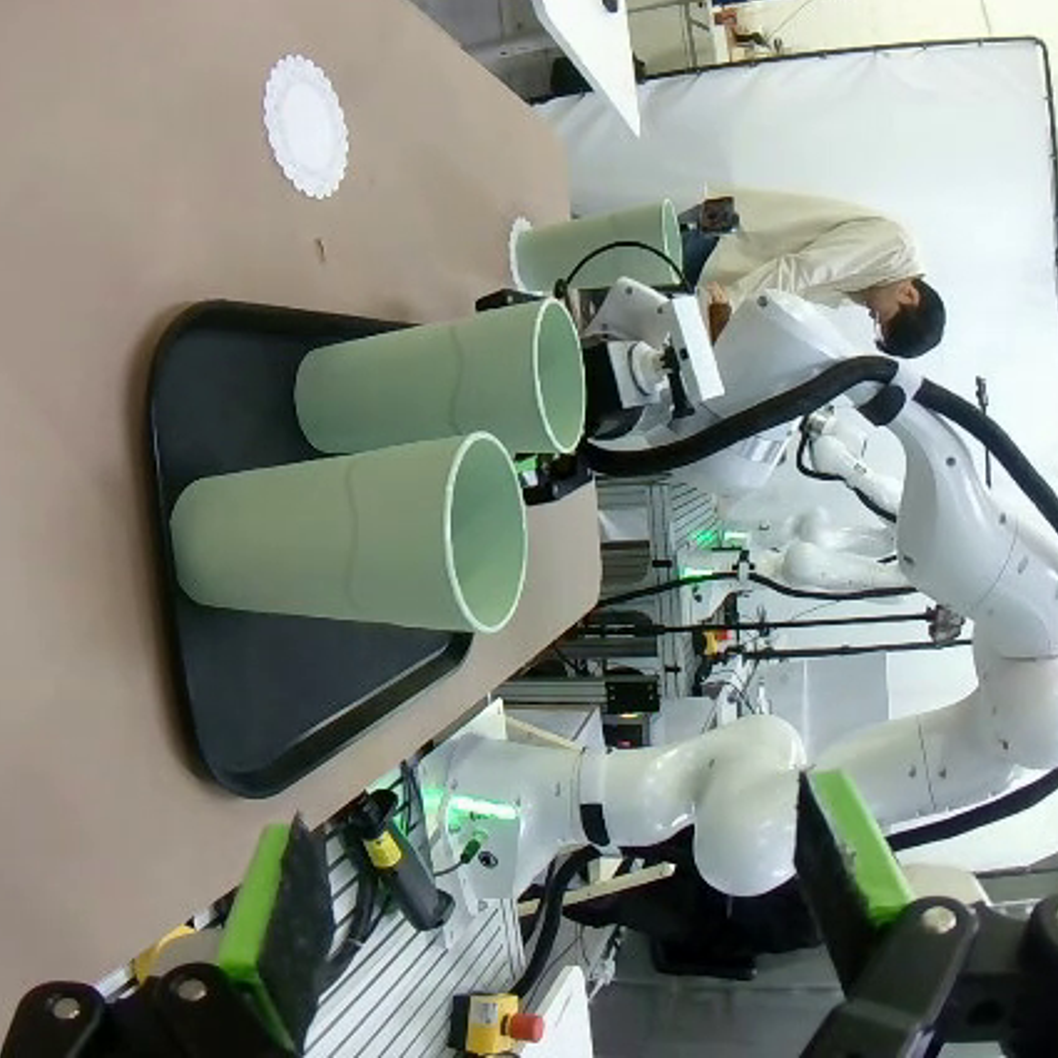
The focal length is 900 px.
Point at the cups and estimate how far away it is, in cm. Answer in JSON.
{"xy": [367, 538], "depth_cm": 36.1}
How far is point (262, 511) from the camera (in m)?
0.384
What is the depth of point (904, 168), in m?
3.048
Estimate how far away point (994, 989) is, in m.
0.082
